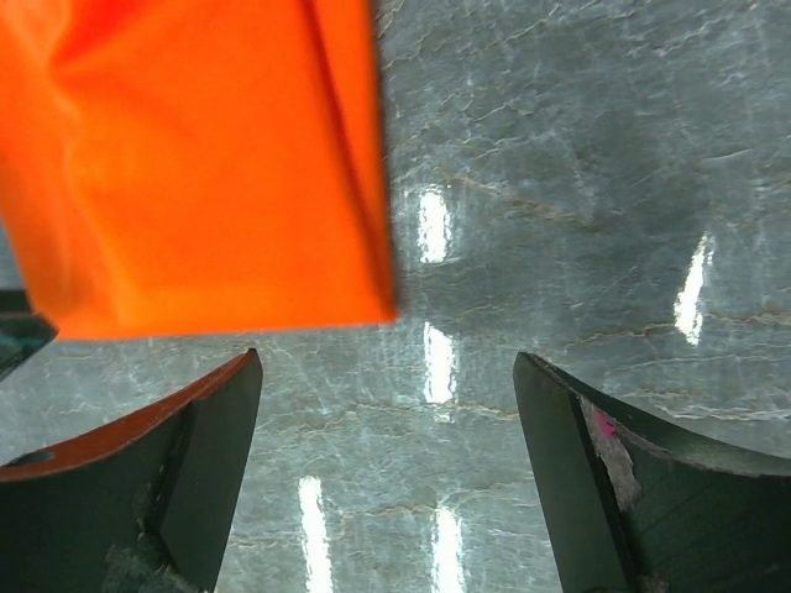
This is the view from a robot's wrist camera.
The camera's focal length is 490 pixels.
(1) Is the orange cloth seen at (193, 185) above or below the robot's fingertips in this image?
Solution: above
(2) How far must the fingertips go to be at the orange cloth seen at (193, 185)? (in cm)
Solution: 11.7
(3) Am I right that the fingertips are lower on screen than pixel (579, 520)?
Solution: no
